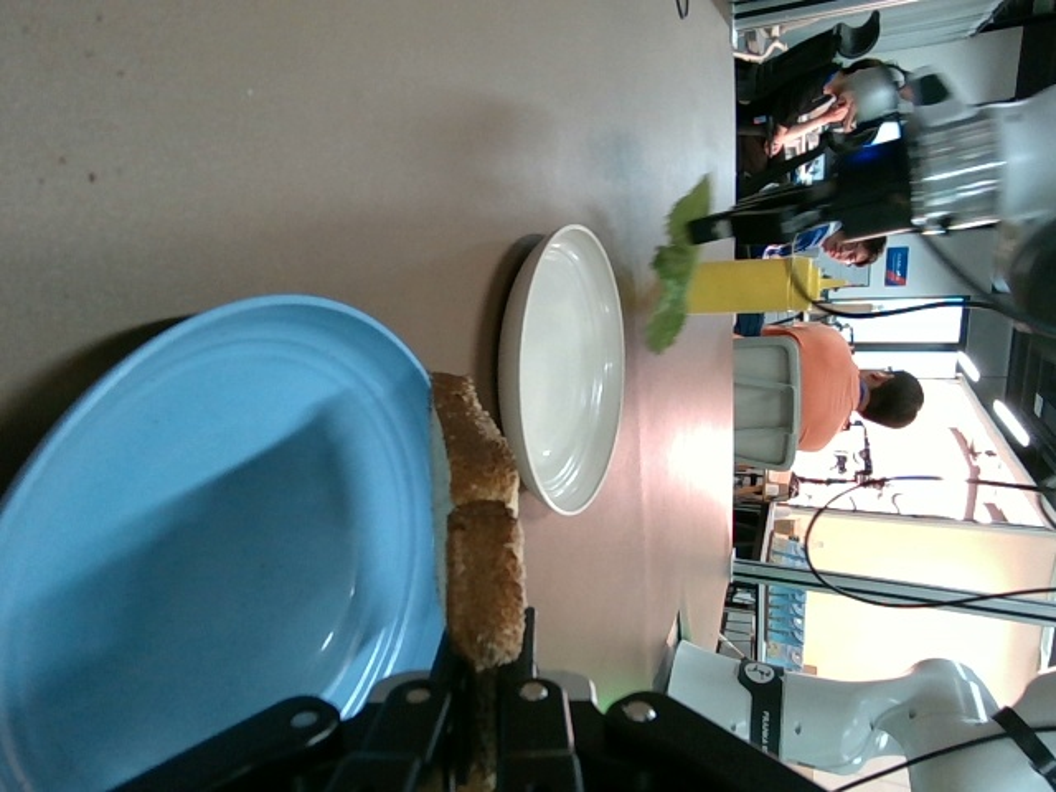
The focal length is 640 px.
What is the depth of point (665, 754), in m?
0.098
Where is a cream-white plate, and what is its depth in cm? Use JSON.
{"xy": [563, 320], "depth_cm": 47.6}
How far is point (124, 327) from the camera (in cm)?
18.2
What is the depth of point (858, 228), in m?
0.499
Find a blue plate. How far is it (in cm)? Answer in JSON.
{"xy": [218, 527], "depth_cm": 20.3}
